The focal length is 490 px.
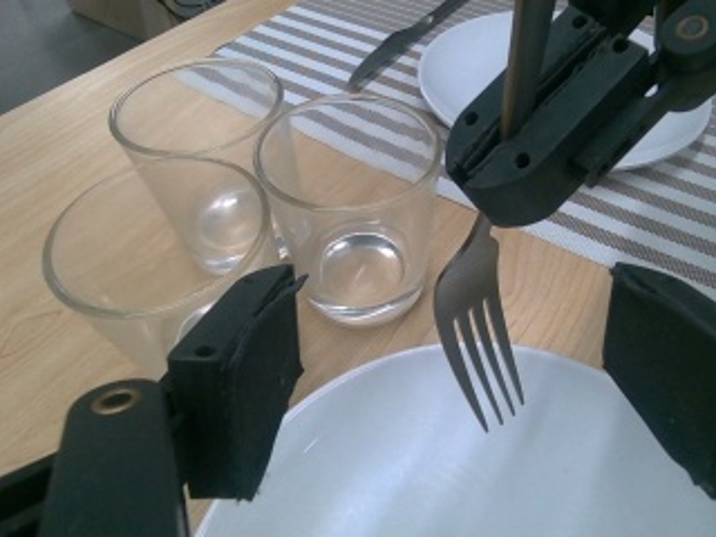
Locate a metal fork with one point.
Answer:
(477, 325)

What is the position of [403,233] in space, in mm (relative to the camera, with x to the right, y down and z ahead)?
(18, -14, 190)

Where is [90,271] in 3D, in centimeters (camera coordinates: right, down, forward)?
(-9.4, 0.1, 18.0)

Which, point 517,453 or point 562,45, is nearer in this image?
point 562,45

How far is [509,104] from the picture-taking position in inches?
3.49

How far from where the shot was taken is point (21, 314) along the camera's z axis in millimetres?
257

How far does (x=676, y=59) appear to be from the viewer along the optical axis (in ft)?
0.266

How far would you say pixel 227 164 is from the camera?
0.613 ft

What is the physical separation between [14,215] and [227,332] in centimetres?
29.4

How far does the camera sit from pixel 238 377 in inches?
2.78

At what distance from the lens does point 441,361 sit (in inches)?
7.74

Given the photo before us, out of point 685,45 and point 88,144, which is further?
point 88,144

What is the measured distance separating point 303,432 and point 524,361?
0.301 feet

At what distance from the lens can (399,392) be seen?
0.194m

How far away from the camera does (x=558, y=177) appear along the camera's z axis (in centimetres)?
9.3

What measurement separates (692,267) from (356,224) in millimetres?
191

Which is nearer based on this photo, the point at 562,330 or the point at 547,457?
the point at 547,457

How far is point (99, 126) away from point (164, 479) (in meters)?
0.362
